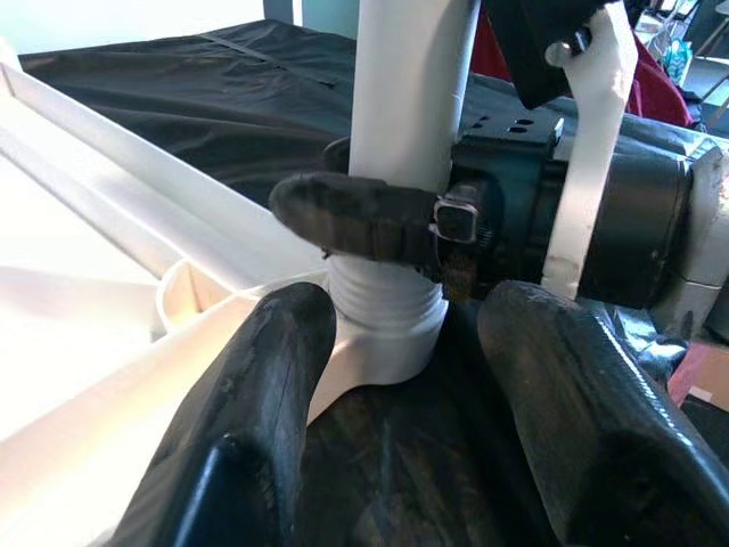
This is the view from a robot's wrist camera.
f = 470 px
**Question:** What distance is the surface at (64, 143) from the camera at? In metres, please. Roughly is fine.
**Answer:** 0.29 metres

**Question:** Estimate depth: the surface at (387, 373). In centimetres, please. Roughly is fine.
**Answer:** 18 centimetres

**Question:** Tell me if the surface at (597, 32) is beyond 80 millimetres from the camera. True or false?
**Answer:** True

